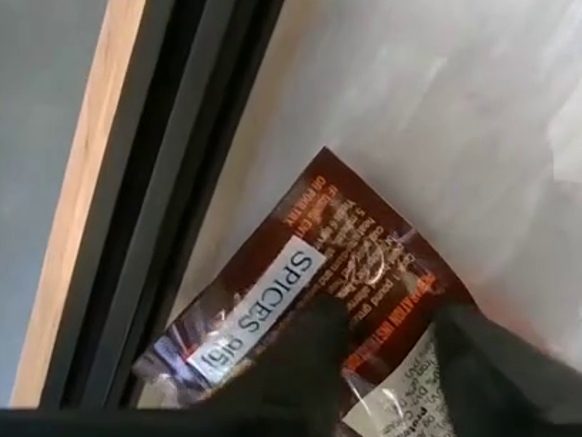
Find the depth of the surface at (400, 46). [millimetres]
Looks like 78 mm.
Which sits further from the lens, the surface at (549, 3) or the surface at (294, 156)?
I'd go with the surface at (294, 156).
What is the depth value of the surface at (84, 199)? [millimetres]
105 mm.
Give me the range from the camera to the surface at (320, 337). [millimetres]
Roughly 80 mm from the viewpoint.
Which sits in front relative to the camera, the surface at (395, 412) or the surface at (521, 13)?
I'd say the surface at (521, 13).
